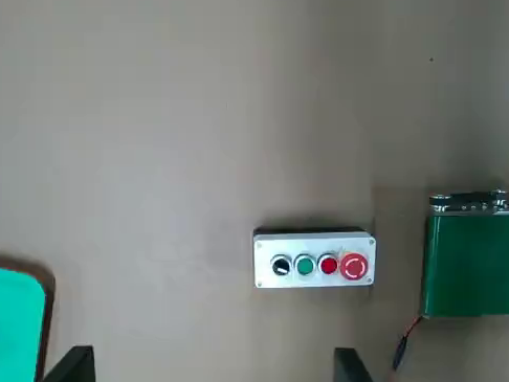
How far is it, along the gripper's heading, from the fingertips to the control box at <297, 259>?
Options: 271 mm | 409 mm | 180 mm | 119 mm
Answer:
409 mm
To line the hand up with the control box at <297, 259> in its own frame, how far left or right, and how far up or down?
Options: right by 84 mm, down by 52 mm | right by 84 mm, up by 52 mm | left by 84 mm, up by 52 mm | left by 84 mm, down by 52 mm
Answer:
right by 84 mm, down by 52 mm
